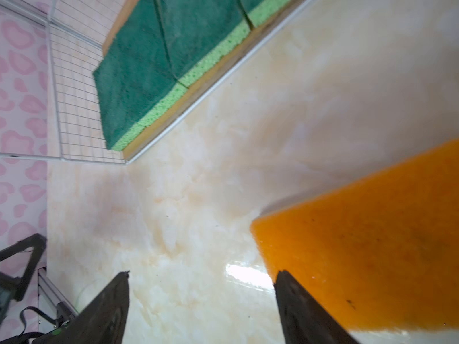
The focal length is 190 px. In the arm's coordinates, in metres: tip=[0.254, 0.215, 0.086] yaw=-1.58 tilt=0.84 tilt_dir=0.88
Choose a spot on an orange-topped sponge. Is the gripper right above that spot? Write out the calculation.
Orange-topped sponge: pixel (378, 246)
Spot straight below the gripper: (253, 248)
Error right in the image ≈ 0.068 m
Error up in the image ≈ 0.015 m
Image right, in the arm's axes = (cos(yaw), sin(yaw)) = (cos(-1.58), sin(-1.58)) = (-0.009, -1.000)
Image up, in the arm's axes = (-sin(yaw), cos(yaw)) = (1.000, -0.009)
Move = error right × image right + error up × image up = 0.068 × (-0.009, -1.000) + 0.015 × (1.000, -0.009) = (0.014, -0.068) m
Target = tip + move = (0.254, 0.215) + (0.014, -0.068) = (0.268, 0.147) m
Distance to move = √(0.014² + (-0.068)²) = 0.069 m
Lined up (within 0.02 m)? 0.069 ≥ 0.02, so no
